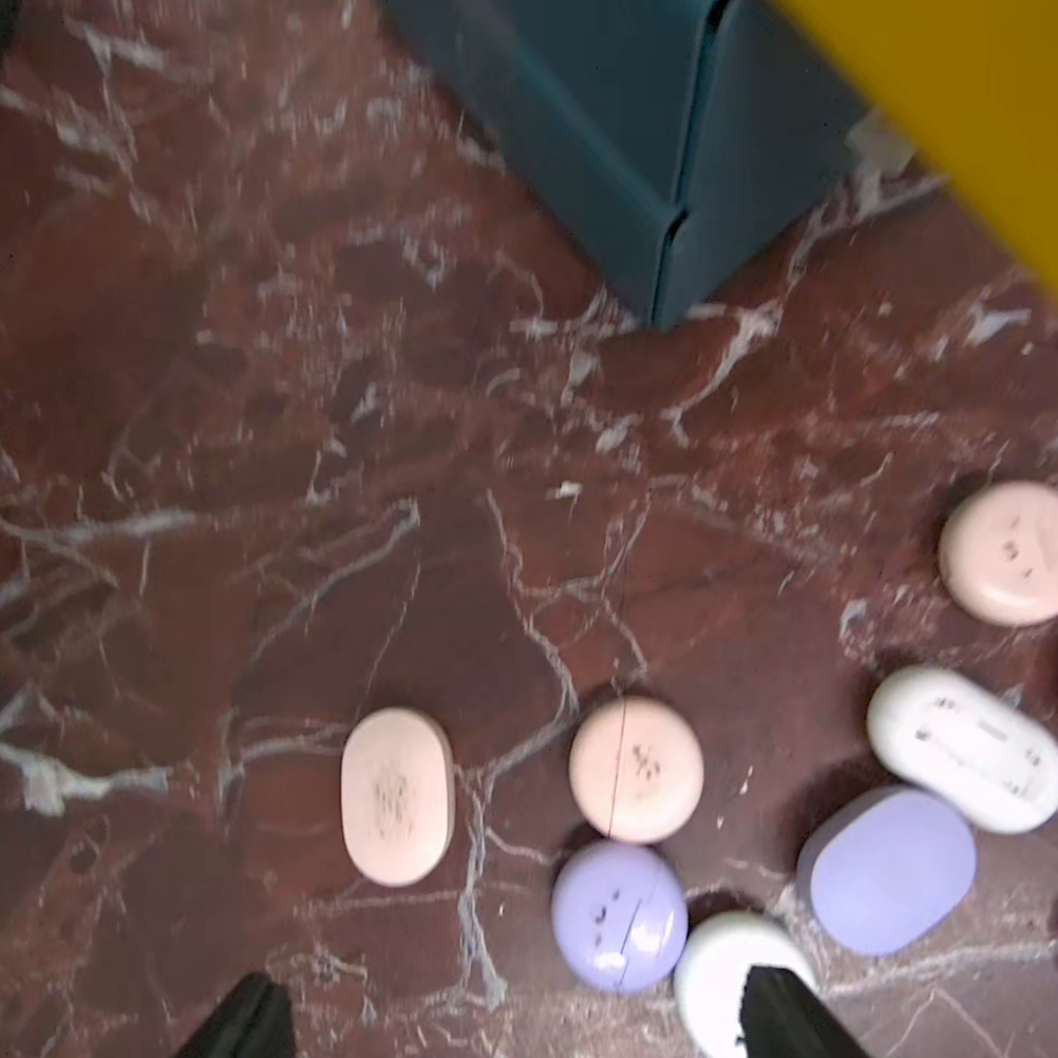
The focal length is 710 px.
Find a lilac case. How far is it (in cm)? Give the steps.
Location: (886, 866)
Endpoints: (818, 919), (960, 815)
Apparent size = sqrt((960 - 818)^2 + (919 - 815)^2) = 176 px
Physical size ≈ 6.0 cm
Depth = focal length * physical size / apparent size = 710 * 6.0 / 176 = 24.2 cm
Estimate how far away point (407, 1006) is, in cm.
27.9
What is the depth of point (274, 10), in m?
0.33
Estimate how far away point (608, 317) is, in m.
0.30
